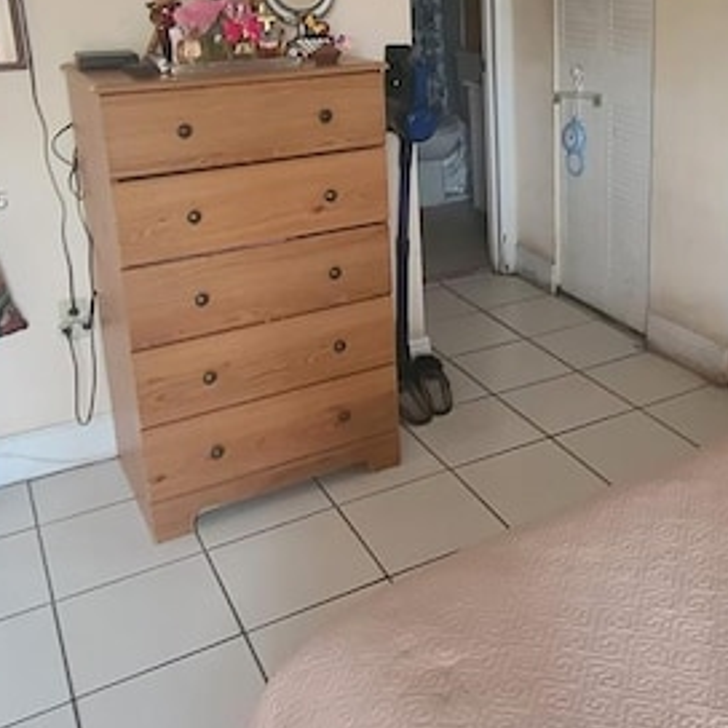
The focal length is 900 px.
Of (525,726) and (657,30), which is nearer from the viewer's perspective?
(525,726)

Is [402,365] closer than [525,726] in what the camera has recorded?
No

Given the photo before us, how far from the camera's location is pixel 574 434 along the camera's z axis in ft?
9.11

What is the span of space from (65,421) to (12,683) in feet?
2.89

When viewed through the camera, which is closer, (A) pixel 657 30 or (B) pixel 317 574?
(B) pixel 317 574

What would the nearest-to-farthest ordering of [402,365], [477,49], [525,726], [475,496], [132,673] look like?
[525,726] → [132,673] → [475,496] → [402,365] → [477,49]

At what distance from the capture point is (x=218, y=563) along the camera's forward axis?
7.92 ft

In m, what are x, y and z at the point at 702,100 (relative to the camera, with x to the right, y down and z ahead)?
(1.07, -0.83, 2.64)

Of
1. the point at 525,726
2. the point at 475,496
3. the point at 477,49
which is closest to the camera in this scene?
the point at 525,726

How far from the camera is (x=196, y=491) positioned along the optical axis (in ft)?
8.10

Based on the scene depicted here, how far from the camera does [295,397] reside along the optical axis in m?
2.49

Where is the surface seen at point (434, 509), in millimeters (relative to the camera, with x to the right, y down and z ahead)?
(205, 372, 2512)

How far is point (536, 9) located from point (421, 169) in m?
1.67

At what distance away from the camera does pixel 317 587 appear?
228cm

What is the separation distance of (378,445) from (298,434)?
248 mm

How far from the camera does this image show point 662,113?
284 cm

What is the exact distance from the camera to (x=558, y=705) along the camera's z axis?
3.56 feet

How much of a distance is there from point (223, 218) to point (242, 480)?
0.70 m

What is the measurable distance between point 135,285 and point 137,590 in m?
0.71

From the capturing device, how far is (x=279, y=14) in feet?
8.53

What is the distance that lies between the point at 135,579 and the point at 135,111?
111 cm

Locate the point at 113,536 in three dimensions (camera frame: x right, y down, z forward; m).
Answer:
(-0.61, 0.41, 2.57)

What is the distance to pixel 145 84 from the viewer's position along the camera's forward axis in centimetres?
205
